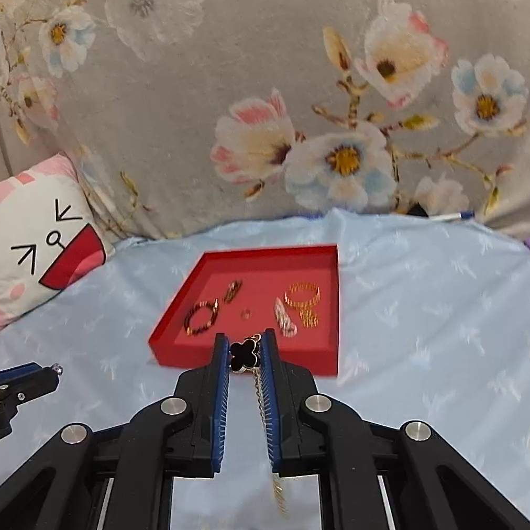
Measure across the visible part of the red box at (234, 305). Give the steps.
Physical size ≈ 25.1 cm
Edge pixels: (171, 303), (338, 310)
Size in pixels = √((338 − 171)² + (310 − 303)²) = 167 px
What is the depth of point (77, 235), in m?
0.682
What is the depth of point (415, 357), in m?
0.348
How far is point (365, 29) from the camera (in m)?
0.404
